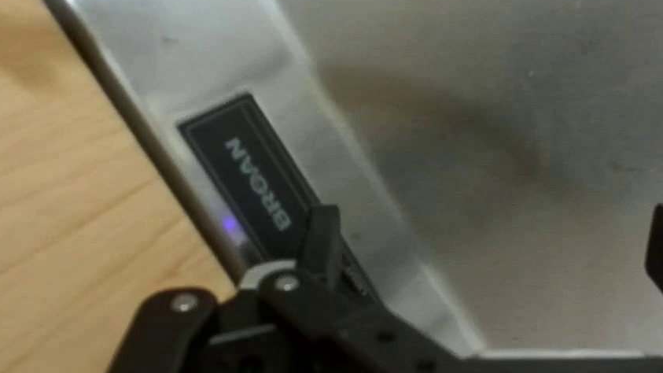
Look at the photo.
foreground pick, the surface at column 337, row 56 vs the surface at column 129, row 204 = The surface at column 129, row 204.
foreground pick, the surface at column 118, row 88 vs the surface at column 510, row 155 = The surface at column 118, row 88.
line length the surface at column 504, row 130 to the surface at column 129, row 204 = 5 in.
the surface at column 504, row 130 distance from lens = 7 in.
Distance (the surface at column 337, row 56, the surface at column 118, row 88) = 3 in.
